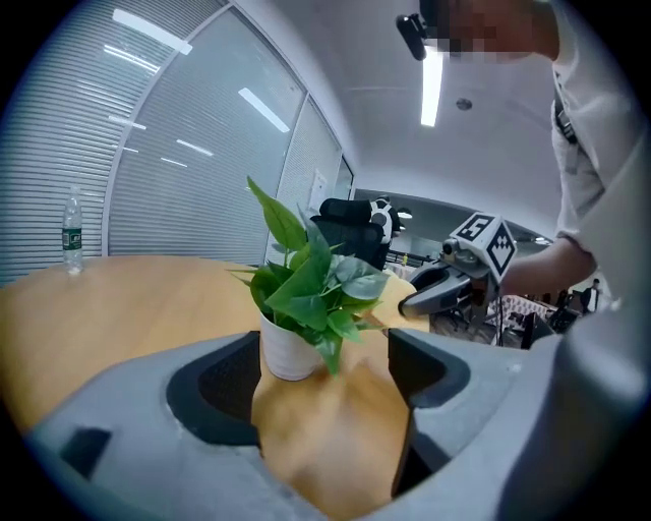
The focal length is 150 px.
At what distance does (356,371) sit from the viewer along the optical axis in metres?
0.227

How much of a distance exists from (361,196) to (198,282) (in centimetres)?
367.7

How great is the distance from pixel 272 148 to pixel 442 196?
3.178 metres

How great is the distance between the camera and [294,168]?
1384mm

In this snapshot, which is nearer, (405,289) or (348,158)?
(405,289)

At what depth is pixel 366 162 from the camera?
308.6 cm

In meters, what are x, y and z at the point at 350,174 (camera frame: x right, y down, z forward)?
(0.496, -1.758, 2.980)

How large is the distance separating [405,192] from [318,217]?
8.650ft

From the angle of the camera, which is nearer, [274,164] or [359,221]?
[359,221]

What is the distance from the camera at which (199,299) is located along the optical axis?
0.978 ft

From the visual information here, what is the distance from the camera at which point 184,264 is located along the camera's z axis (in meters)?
0.468

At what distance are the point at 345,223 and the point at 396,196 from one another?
276.9 centimetres

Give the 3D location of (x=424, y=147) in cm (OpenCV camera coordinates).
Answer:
(211.3, -240.2, 255.9)

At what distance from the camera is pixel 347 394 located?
17.8 centimetres

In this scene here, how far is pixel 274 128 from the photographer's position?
3.305 ft

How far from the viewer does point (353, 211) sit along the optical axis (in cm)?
96.0

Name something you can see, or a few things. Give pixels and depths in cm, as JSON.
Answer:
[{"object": "pot", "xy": [287, 350], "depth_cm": 16.5}]

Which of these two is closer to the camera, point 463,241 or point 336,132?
point 463,241
